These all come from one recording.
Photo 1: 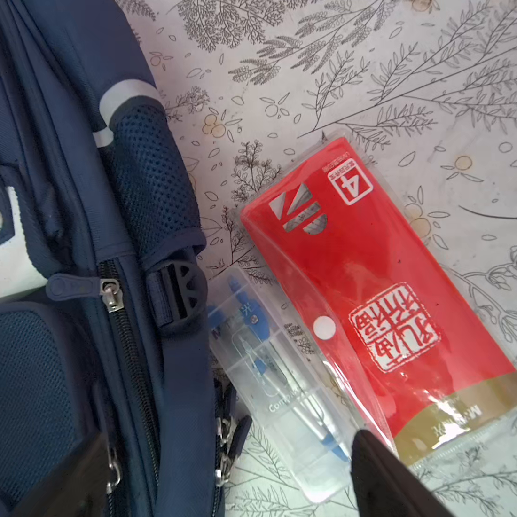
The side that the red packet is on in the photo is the right.
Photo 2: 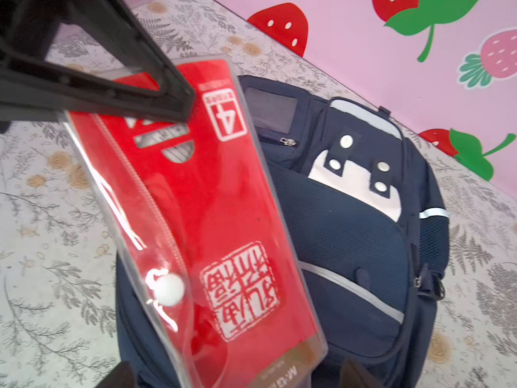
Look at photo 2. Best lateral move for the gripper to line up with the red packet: left.
